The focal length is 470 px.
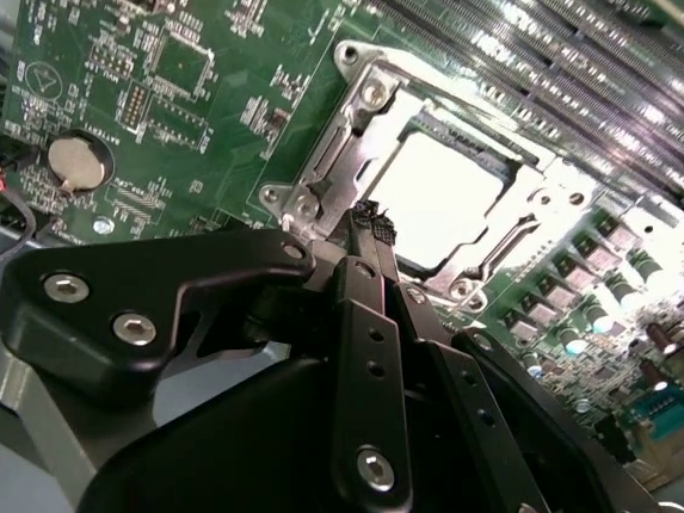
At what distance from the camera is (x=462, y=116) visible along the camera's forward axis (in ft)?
0.51

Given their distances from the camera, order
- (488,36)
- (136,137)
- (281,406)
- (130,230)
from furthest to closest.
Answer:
1. (130,230)
2. (136,137)
3. (488,36)
4. (281,406)

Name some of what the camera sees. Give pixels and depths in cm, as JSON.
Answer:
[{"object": "small flat square cpu", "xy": [438, 198], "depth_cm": 16.5}, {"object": "thin silver frame-shaped cpu cover", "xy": [367, 94], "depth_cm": 14.8}, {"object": "green circuit board", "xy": [103, 53], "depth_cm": 15.0}]

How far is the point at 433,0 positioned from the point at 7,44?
147 mm

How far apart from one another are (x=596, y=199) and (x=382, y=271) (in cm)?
9.2

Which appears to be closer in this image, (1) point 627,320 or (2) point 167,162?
(2) point 167,162

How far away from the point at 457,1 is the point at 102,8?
0.352ft

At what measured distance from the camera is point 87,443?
0.06 metres

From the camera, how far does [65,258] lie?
7.5cm

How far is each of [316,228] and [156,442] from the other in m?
0.12

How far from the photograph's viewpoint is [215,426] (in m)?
0.07

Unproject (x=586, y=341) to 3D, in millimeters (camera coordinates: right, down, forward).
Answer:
(106, 37, 206)

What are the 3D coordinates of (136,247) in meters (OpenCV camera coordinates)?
(-0.038, -0.002, 0.086)

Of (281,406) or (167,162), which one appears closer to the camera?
(281,406)

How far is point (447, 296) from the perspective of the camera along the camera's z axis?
189mm

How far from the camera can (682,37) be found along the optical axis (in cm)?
12.7

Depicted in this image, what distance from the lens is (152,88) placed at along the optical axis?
0.510ft

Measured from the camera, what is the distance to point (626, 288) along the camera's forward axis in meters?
0.18
